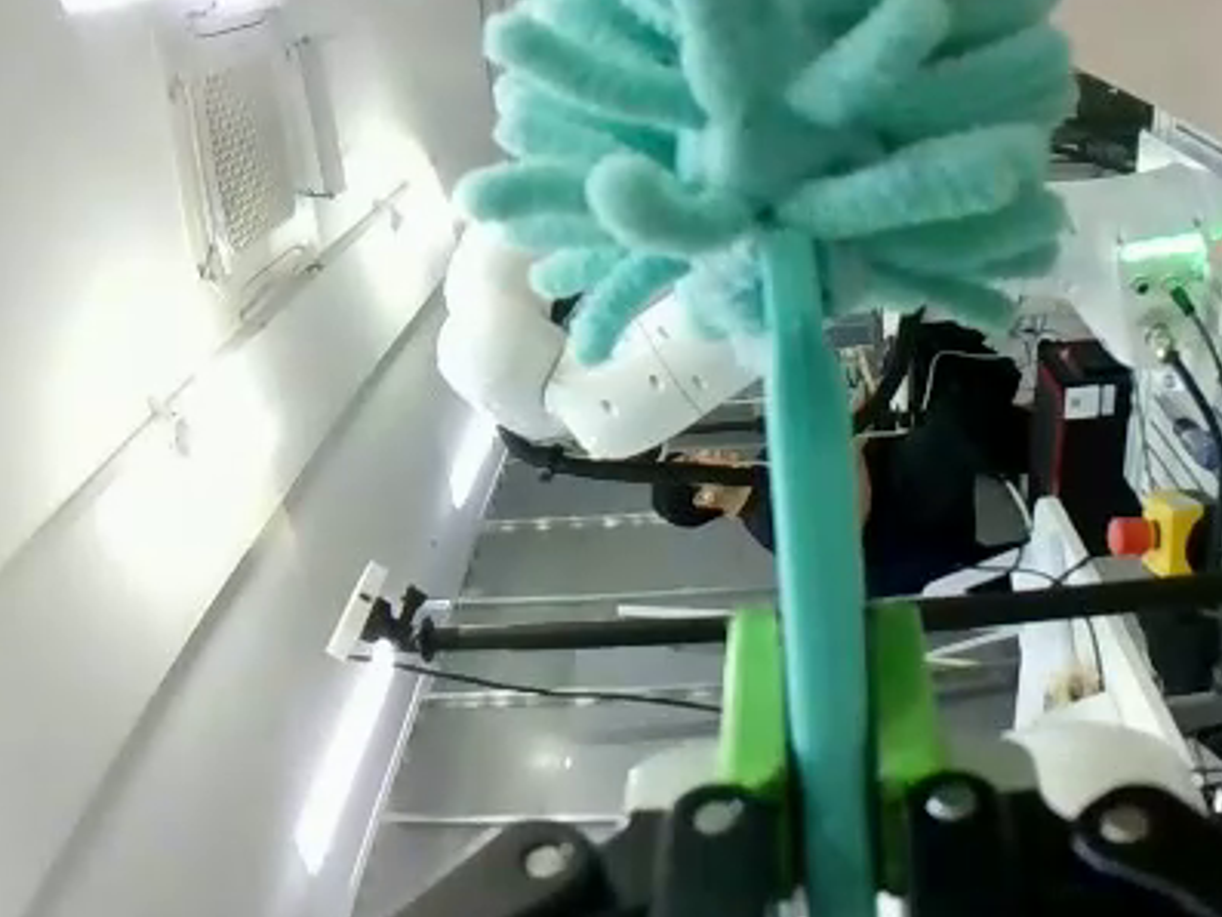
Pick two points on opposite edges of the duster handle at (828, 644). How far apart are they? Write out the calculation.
Actual size: about 1.0 cm
Edges: (784, 648), (866, 642)
Size in pixels = sqrt((866 - 784)^2 + (648 - 642)^2) = 82 px
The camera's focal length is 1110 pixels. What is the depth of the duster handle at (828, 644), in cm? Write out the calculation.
Distance from the camera = focal length * actual size / size in pixels = 1110 * 1.0 / 82 = 13.5 cm
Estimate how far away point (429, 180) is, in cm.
480.4
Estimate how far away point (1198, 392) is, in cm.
93.5
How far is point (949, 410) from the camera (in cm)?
284.5
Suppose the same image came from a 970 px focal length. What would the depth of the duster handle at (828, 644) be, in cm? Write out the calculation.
Distance from the camera = focal length * actual size / size in pixels = 970 * 1.0 / 82 = 11.8 cm
